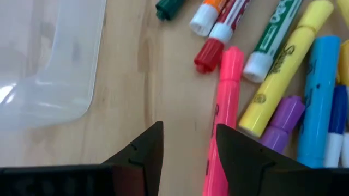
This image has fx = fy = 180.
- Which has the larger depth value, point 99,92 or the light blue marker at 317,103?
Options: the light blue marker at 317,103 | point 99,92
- point 99,92
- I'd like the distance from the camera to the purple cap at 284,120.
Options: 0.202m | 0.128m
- 0.128m
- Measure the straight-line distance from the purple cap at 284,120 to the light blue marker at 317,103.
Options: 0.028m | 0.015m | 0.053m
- 0.028m
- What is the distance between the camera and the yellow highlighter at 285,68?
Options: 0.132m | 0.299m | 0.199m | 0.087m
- 0.132m
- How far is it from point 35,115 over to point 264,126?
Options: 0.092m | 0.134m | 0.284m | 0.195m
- 0.195m
